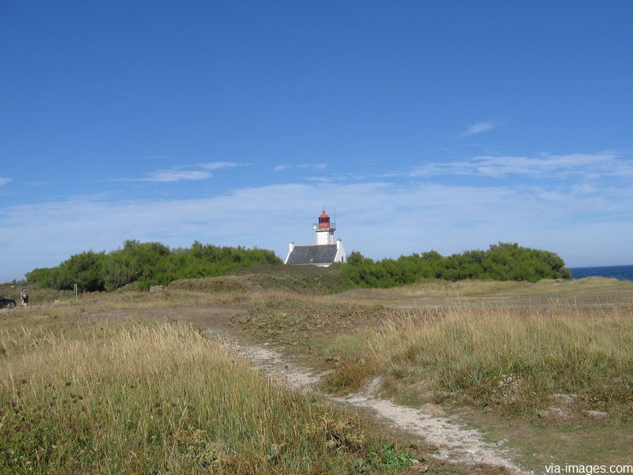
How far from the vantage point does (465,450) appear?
5777 millimetres

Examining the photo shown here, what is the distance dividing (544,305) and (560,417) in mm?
14821

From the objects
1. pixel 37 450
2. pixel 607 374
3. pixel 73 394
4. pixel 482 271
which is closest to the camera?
pixel 37 450

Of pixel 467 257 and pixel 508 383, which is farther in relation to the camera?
pixel 467 257

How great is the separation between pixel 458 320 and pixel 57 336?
11117mm

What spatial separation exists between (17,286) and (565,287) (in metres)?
58.2

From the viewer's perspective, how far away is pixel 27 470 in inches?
186

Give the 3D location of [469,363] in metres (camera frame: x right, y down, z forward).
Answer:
(2.33, 1.92, 8.30)

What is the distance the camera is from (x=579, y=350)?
825 cm

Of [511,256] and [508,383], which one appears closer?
[508,383]

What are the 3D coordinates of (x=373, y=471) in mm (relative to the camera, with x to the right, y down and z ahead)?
(513, 2120, 4957)

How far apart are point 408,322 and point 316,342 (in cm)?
312

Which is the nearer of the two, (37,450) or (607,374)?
(37,450)

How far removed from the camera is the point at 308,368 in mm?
11086

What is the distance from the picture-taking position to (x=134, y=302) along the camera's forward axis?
1222 inches

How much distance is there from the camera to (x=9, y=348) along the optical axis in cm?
1282

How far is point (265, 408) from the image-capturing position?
6.15 meters

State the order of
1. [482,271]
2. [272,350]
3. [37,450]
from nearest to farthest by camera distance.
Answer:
[37,450], [272,350], [482,271]

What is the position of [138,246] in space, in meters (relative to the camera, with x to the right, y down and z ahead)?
(-18.30, 0.93, 56.06)

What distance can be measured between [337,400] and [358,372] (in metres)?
1.00

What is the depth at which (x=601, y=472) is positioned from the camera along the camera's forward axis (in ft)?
16.1

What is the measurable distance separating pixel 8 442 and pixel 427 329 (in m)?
7.13

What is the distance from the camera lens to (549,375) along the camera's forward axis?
7594mm
